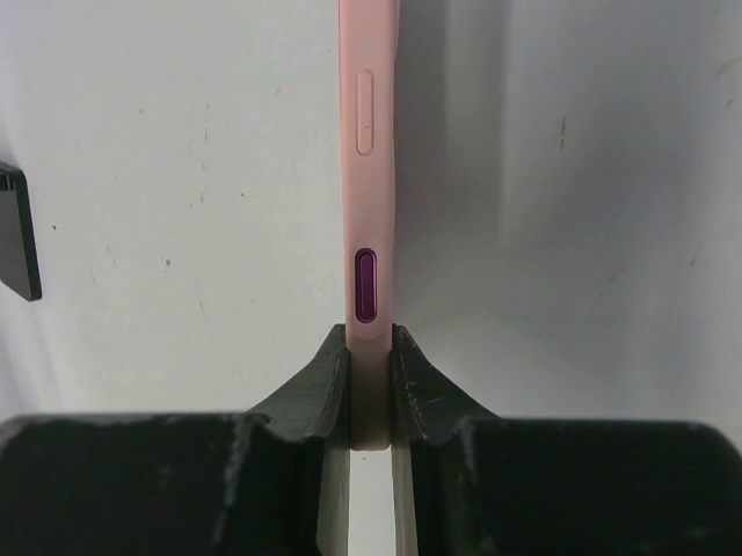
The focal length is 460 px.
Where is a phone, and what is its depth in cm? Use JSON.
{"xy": [366, 22], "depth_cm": 9.7}
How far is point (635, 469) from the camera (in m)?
0.031
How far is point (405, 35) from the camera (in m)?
0.157
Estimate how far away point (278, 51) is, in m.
0.190
